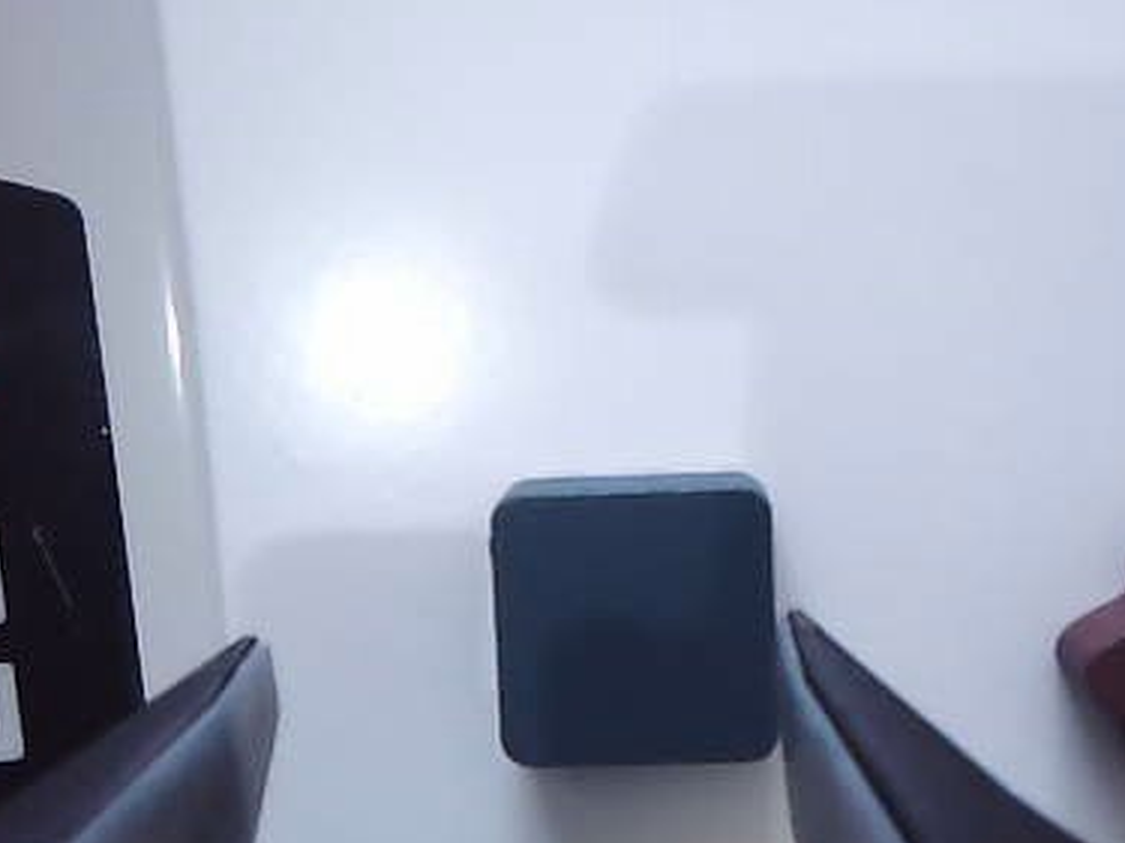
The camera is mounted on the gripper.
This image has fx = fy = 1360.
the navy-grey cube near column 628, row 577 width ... 3.1 centimeters.
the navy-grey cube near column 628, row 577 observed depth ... 15.3 centimeters.
